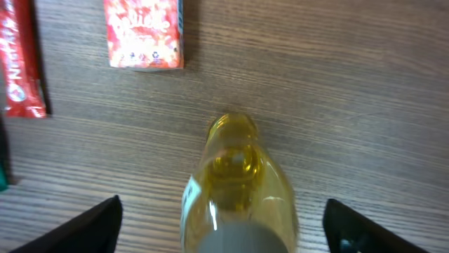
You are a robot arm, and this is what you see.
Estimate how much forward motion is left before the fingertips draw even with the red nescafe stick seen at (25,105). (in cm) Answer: 11.4 centimetres
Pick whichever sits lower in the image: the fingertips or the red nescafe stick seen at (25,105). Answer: the fingertips
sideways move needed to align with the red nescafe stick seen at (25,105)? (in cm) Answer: left: 17.3 centimetres
